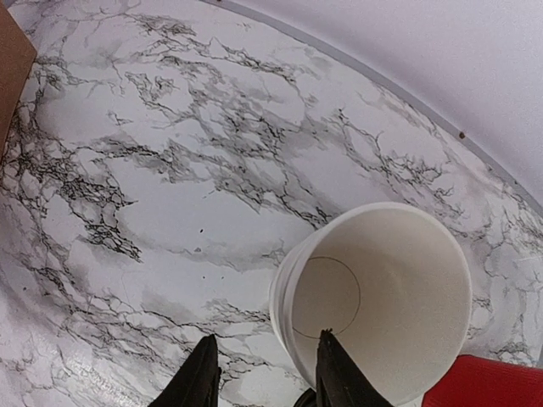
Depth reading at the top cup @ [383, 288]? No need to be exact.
171 mm.
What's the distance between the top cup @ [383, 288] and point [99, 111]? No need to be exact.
327 mm.
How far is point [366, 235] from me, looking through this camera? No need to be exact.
143 mm.
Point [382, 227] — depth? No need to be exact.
130 mm.
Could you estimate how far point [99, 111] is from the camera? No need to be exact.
285 mm.
